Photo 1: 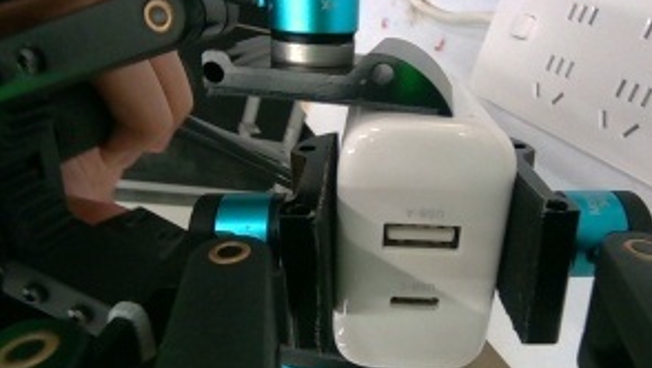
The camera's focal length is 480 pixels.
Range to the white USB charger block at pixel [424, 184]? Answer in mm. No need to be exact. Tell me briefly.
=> Its depth is about 88 mm.
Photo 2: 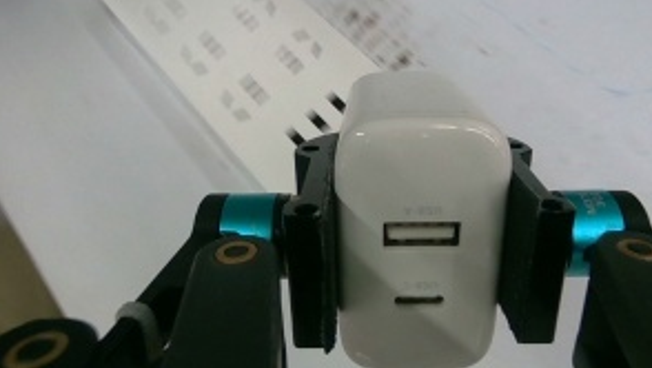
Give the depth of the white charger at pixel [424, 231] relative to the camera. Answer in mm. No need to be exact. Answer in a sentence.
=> The camera is 91 mm from the white charger at pixel [424, 231].
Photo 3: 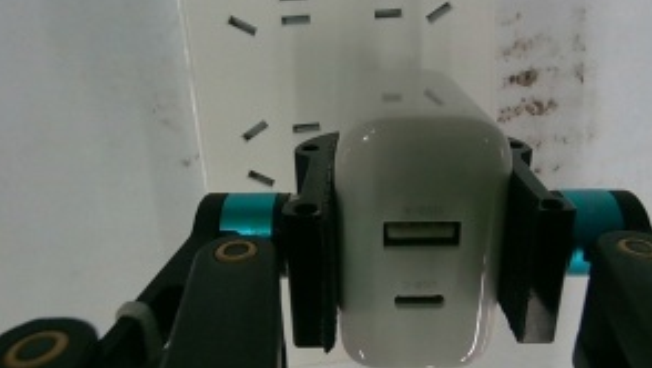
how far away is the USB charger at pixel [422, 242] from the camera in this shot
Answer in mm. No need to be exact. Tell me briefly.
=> Looks like 90 mm.
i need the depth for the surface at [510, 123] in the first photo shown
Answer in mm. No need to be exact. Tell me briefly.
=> That's 280 mm.
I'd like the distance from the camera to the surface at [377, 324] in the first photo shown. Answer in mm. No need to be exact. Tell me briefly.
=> It's 98 mm away.
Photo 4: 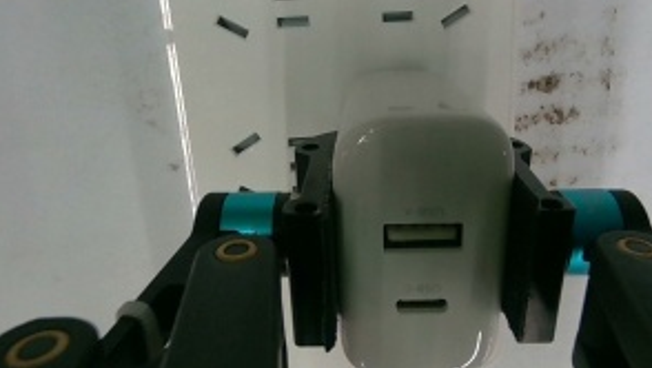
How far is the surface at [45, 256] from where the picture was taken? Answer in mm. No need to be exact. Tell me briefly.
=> Somewhere near 163 mm.
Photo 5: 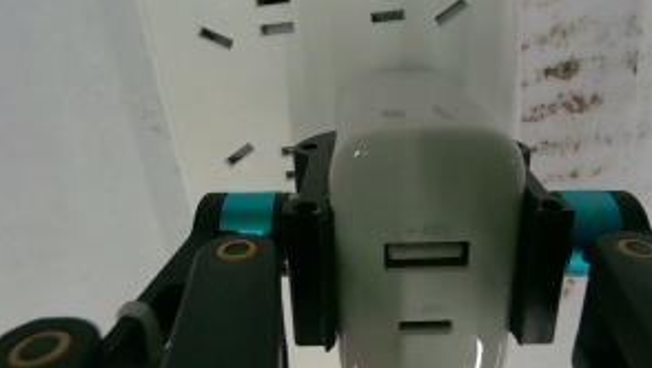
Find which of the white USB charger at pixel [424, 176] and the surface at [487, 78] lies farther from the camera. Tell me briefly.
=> The surface at [487, 78], by depth.
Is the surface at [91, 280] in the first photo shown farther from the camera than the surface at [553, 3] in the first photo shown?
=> no
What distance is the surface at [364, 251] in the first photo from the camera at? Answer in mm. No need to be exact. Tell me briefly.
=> Somewhere near 93 mm.
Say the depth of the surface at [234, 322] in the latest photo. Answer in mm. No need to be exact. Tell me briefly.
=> Its depth is about 62 mm.
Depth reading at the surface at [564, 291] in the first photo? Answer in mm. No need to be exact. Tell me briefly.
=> Roughly 83 mm.
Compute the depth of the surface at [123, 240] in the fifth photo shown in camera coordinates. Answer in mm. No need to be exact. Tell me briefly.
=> Approximately 166 mm.
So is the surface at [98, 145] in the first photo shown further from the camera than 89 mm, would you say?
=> yes
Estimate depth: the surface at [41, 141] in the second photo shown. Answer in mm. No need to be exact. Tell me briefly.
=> Close to 321 mm.
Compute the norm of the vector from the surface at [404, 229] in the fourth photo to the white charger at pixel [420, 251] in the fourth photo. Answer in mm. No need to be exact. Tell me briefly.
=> It comes to 5 mm.
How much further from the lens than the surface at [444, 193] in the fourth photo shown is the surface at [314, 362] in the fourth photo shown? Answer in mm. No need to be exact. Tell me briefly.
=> It's 51 mm deeper.
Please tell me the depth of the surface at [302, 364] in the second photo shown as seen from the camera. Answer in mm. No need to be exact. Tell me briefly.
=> Maybe 240 mm.
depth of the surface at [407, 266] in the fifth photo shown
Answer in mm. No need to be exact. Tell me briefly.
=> The depth is 84 mm.
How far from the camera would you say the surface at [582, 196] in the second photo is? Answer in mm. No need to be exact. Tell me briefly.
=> Around 89 mm.
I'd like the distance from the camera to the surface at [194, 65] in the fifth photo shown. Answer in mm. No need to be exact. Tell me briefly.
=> 113 mm from the camera.
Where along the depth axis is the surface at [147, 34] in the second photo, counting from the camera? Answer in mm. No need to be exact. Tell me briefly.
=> That's 288 mm.
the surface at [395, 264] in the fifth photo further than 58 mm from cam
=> yes
